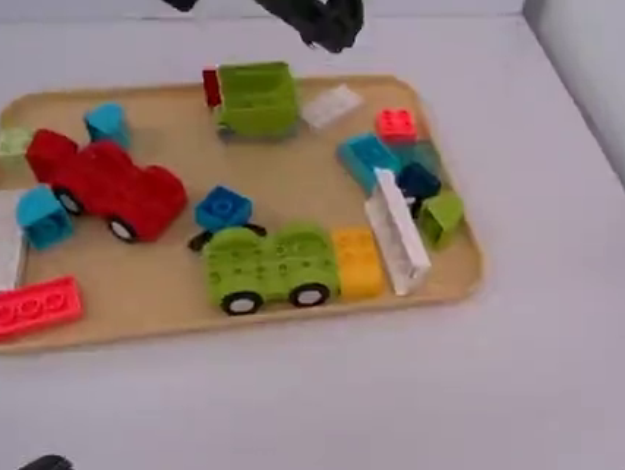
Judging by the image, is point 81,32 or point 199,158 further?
point 81,32

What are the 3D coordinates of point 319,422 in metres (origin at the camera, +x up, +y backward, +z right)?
(-0.123, -0.369, 0.005)

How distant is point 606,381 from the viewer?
39.4cm

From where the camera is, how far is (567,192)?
515 millimetres

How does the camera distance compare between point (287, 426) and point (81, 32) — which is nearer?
point (287, 426)

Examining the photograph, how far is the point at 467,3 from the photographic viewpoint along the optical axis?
0.69 metres

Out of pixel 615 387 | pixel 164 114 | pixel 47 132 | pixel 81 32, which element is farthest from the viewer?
pixel 81 32

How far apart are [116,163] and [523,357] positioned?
13.44 inches

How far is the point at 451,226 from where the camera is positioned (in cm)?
44.3

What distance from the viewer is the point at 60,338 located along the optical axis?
39.3cm

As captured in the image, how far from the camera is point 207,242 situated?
450 mm

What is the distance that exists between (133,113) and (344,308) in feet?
0.93

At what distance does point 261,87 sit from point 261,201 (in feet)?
0.36

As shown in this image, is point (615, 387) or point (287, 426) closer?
point (287, 426)

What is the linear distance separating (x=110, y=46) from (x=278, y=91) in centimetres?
21.8

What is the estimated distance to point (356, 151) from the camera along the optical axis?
1.648ft

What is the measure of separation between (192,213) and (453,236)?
21.3 centimetres

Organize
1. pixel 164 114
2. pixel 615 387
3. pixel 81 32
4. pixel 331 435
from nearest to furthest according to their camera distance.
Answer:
1. pixel 331 435
2. pixel 615 387
3. pixel 164 114
4. pixel 81 32

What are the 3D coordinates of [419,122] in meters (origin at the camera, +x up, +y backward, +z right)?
(0.108, -0.556, 0.103)

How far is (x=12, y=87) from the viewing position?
1.873 ft

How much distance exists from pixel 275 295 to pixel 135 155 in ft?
0.66

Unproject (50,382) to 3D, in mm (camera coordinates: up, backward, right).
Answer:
(-97, -380, -172)

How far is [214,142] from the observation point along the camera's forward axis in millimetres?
528
